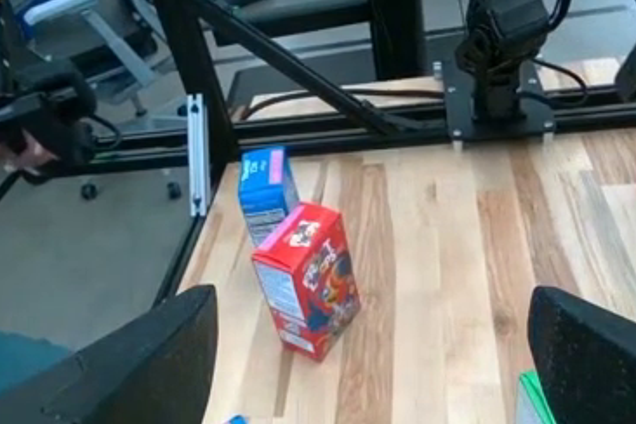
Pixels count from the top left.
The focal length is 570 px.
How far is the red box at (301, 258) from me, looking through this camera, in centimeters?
Roughly 43.5 centimeters
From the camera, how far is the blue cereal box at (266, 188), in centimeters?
Roughly 51.1 centimeters
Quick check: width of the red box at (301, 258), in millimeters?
Roughly 80 millimeters
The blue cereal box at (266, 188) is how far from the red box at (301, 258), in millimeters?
Roughly 101 millimeters
